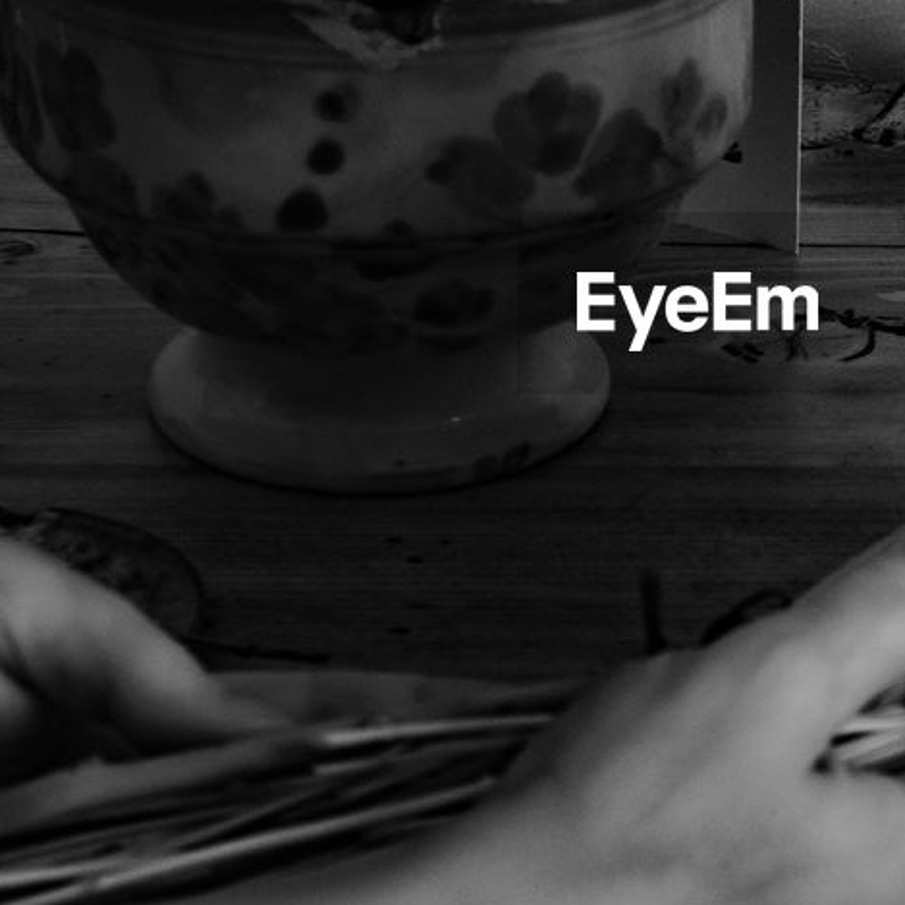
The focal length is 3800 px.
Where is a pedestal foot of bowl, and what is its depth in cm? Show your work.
Position in the image: (377, 411)
Opposite edges: (155, 411), (604, 402)
Size in the image = sqrt((604 - 155)**2 + (411 - 402)**2) = 449 px
Real size ~ 11.9 cm
Depth = focal length * real size / size in the image = 3800 * 11.9 / 449 = 100.7 cm
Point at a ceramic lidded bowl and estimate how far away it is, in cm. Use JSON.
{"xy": [379, 0], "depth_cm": 89.8}
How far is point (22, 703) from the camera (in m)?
0.798
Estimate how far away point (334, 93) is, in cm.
91.1
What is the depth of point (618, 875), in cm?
76.2
